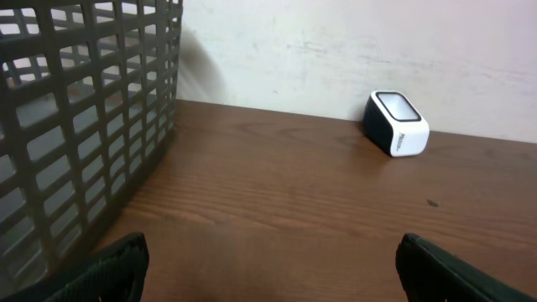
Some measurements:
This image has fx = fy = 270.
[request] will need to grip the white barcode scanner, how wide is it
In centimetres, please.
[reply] 13.8
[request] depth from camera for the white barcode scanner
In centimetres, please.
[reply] 48.4
